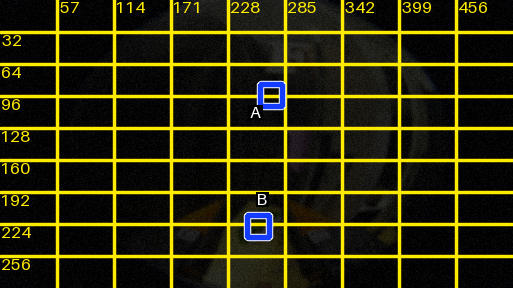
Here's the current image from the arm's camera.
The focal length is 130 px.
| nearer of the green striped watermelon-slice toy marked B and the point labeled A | The green striped watermelon-slice toy marked B |
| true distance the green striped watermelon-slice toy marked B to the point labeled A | 0.72 meters |
